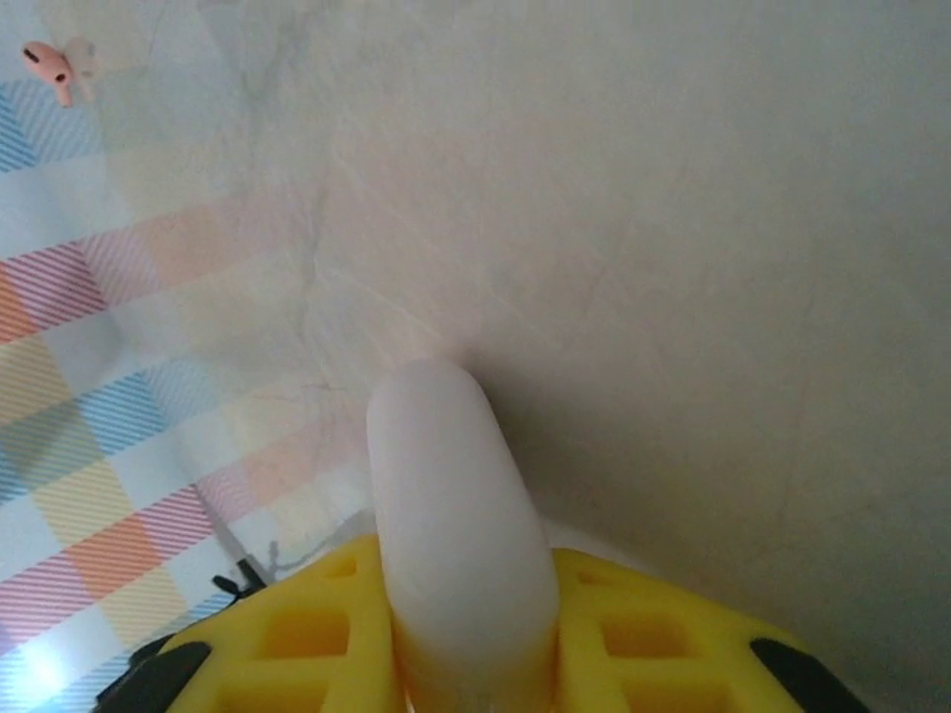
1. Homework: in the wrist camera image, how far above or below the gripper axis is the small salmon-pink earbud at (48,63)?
7.7 cm up.
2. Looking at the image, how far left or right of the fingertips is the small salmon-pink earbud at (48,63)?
20.2 cm to the left.
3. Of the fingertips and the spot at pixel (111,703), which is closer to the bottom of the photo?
The spot at pixel (111,703).
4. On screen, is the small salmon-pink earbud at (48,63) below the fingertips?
No.
